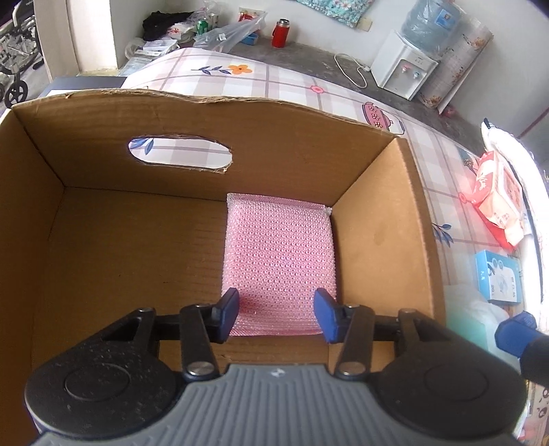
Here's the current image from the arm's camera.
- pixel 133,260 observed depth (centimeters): 18
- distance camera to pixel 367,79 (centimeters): 129
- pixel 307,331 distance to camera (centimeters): 17
